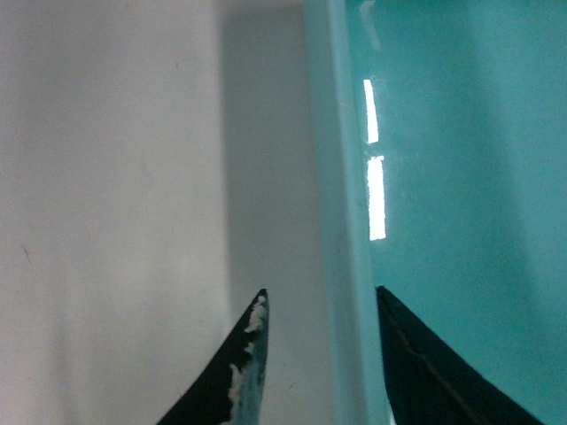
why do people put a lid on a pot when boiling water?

it keeps the heat in, so the water boils faster.

Taking 300 millimeters as the threshold, is the tabletop at 107,177 beyond it from the camera?

No.

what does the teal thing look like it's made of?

smooth, shiny plastic, by the look of it

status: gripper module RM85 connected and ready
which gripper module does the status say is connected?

RM85

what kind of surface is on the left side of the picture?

a plain pale grey surface

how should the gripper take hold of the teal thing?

close the fingers gently on either side of its raised rim, then lift slowly so it stays level.

